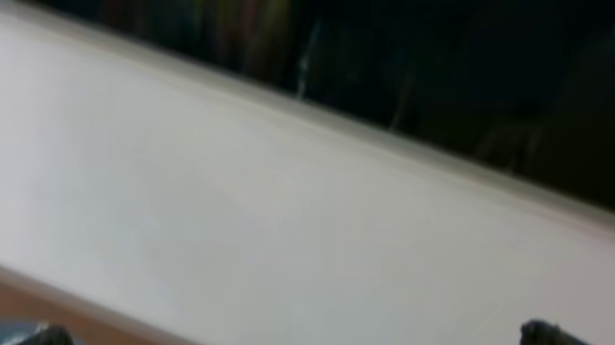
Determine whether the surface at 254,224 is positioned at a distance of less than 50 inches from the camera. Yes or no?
yes
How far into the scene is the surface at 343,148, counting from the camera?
It's roughly 22.5 inches from the lens.
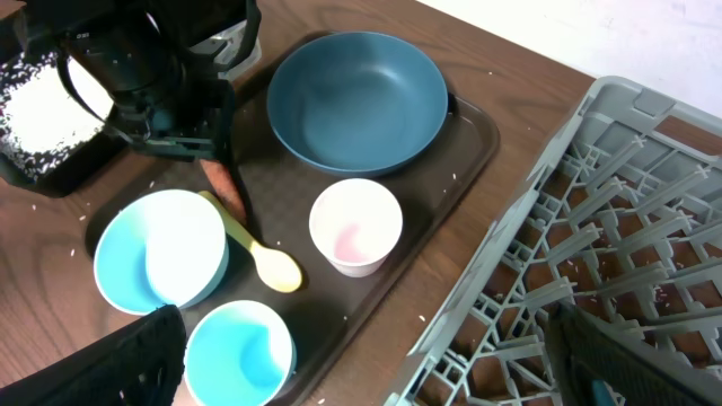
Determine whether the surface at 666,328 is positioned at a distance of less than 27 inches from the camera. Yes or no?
yes
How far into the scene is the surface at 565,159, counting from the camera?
It's roughly 16.0 inches from the lens.
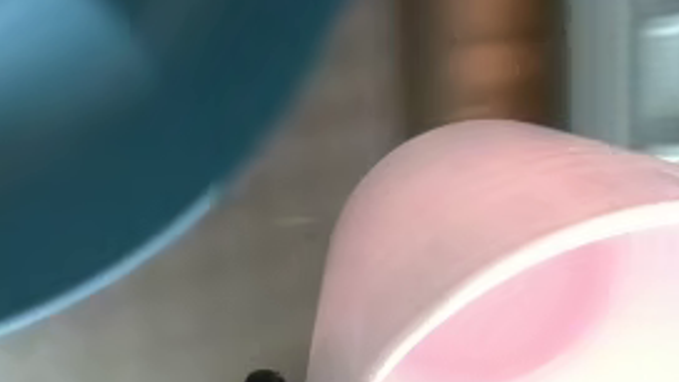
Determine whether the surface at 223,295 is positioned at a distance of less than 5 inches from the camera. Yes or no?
no
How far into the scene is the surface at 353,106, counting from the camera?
It's roughly 8.8 inches from the lens.
